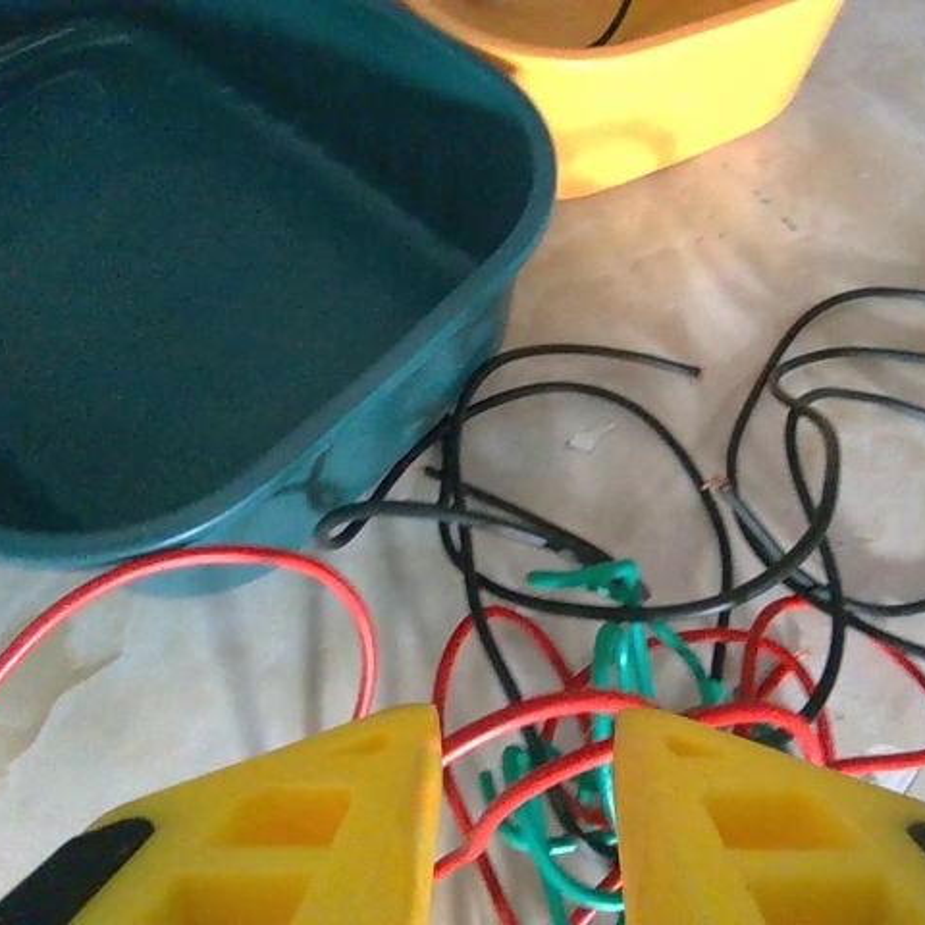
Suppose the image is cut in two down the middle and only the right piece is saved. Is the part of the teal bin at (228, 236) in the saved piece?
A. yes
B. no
B
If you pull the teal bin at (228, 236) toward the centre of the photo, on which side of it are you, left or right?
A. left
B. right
B
